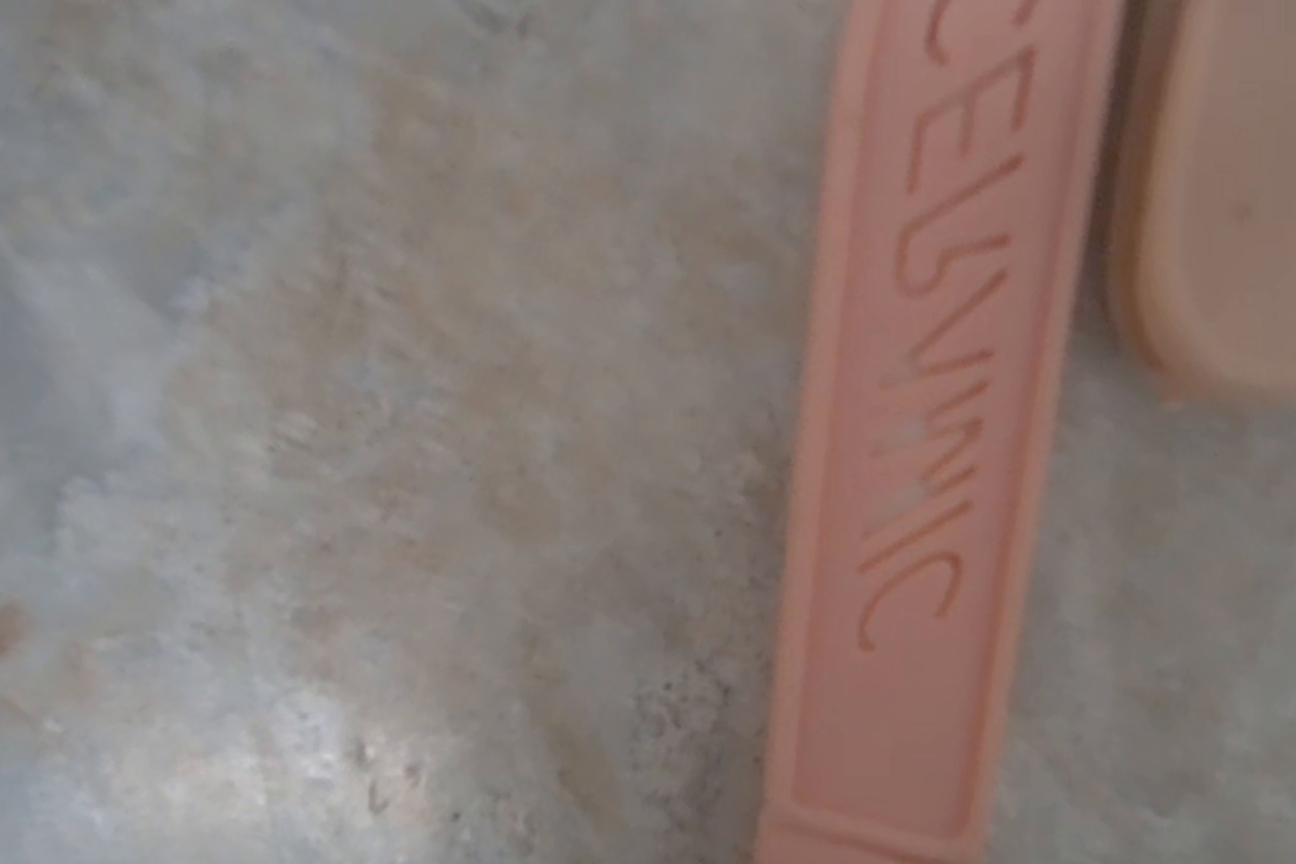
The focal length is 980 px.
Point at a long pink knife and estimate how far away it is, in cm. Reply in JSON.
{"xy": [925, 322], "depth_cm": 7.3}
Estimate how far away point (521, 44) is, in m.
0.072
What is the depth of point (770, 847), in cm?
8.6
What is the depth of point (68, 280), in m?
0.076
